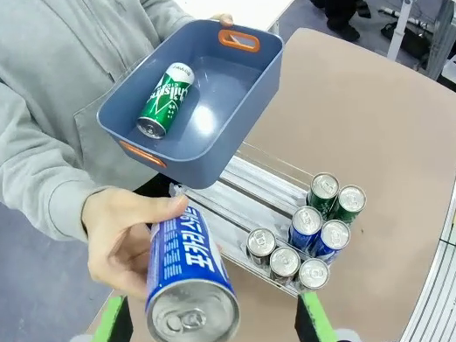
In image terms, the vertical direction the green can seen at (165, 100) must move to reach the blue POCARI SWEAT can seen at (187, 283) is down.
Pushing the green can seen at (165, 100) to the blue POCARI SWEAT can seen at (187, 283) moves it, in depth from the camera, closer
